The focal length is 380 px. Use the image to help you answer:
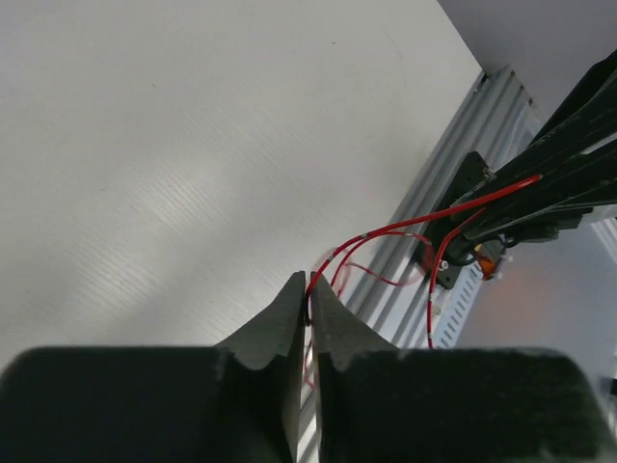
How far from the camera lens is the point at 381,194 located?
43.3 cm

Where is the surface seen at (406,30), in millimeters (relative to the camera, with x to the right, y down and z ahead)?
(126, -272, 494)

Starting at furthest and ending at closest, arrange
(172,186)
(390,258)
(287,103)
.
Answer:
1. (390,258)
2. (287,103)
3. (172,186)

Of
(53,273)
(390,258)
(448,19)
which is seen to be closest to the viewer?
(53,273)

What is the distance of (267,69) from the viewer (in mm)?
373

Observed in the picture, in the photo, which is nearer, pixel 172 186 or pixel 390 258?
pixel 172 186

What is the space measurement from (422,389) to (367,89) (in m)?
0.455

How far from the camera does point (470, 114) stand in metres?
0.552

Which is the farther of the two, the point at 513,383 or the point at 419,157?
the point at 419,157

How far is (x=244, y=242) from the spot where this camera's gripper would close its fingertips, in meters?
0.197

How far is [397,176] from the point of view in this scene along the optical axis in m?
0.451

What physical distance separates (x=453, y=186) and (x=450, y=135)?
0.081 metres

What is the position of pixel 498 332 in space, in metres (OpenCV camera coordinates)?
(0.259, 0.131, 0.518)

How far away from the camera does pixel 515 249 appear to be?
562 mm

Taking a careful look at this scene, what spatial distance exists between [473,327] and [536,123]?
0.388 metres

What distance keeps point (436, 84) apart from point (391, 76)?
3.32 inches

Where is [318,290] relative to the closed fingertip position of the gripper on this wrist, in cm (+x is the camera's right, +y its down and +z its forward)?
(0.4, 0.0, -2.8)

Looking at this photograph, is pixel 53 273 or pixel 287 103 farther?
pixel 287 103

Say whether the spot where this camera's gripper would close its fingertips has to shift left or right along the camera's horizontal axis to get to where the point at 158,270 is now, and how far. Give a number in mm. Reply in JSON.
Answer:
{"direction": "left", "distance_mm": 118}

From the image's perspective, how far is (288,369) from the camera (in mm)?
78

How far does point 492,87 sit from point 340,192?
372 mm

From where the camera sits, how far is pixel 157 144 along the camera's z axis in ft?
1.011

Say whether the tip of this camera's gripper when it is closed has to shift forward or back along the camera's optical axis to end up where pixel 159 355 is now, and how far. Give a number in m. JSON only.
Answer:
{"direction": "back", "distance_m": 0.116}

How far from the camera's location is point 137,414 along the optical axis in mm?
30

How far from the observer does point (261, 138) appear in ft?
1.181

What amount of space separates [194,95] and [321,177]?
143 millimetres

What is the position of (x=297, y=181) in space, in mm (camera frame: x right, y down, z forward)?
(-13, -55, 375)
